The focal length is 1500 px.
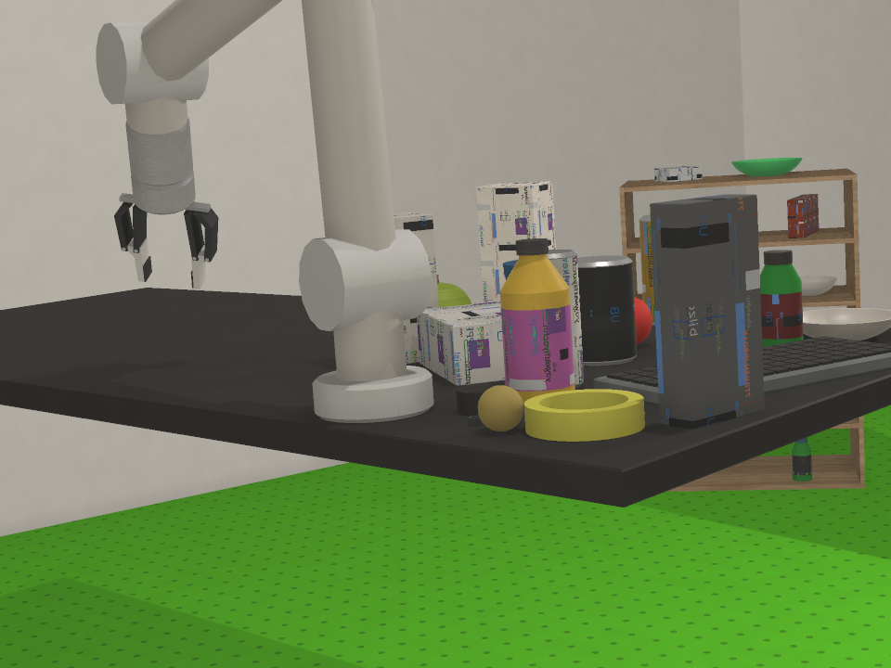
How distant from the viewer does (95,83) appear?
367.2 centimetres

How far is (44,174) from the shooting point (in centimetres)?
361.9

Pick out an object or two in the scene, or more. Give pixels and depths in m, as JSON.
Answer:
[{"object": "bottle", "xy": [536, 324], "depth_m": 1.373}]

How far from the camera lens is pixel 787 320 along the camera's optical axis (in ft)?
5.181

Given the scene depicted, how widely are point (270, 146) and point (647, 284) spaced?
89.79 inches

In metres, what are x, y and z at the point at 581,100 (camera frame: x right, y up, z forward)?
(0.411, 0.706, 4.529)

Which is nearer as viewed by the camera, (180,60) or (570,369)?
(570,369)

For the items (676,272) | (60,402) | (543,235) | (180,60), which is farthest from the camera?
(543,235)

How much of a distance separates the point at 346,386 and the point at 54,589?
2018mm

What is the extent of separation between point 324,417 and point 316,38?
346mm

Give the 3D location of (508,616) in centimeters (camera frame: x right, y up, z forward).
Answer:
(11.8, -53.2, 281.6)

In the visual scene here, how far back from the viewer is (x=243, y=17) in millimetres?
1464

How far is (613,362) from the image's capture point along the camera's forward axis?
1.579 m

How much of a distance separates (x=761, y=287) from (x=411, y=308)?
1.362ft

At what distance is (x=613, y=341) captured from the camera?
157.5 cm

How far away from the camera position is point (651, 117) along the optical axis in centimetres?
469.1

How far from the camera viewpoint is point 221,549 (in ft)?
11.129

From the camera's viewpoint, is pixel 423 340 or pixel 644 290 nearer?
pixel 423 340
